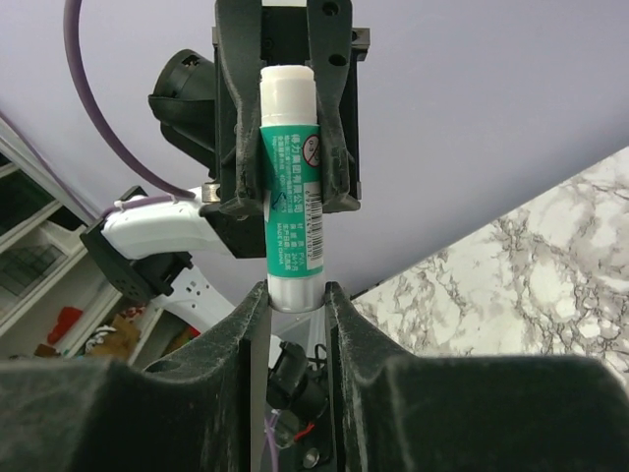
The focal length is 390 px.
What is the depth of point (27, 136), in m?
0.73
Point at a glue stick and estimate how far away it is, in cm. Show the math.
Location: (293, 210)
Opposite edges: (286, 66), (297, 312)
Size in the image = √((297 - 286)² + (312 - 66)²) = 246 px
Real size ≈ 7.6 cm
Depth = focal length × real size / size in the image = 390 × 7.6 / 246 = 12.0 cm
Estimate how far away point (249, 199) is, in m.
0.11
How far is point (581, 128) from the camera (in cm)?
66.6
